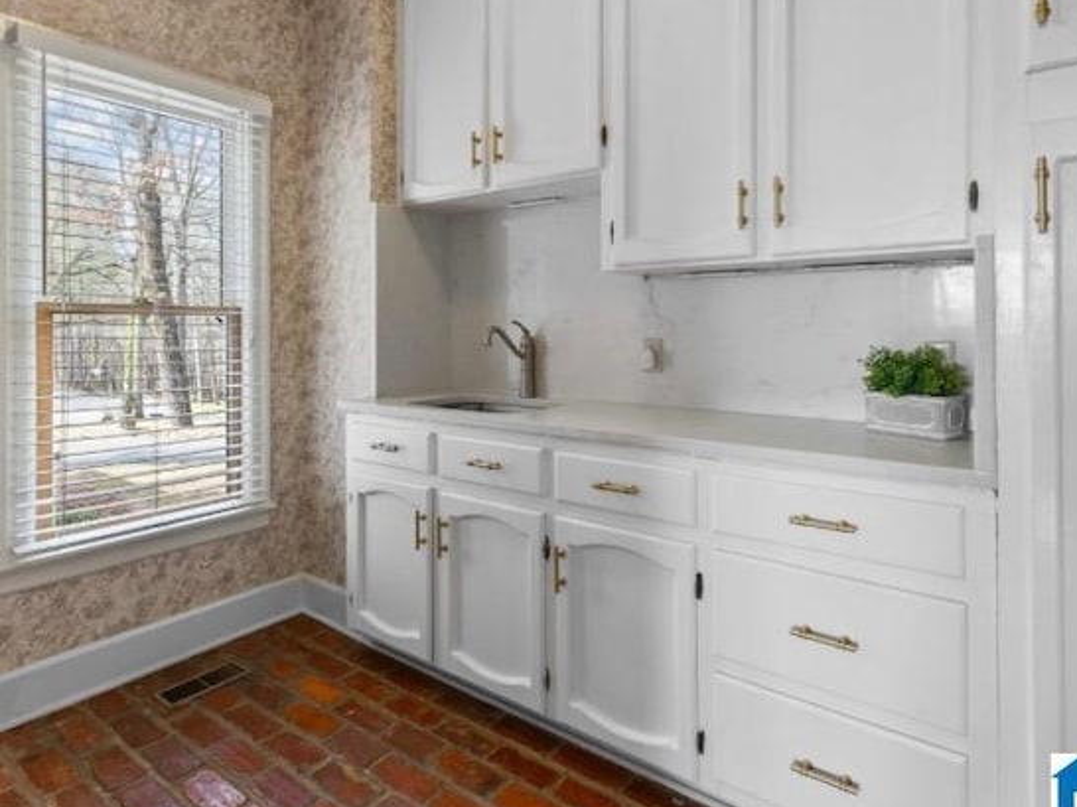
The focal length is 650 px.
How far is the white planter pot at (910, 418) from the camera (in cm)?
167.1
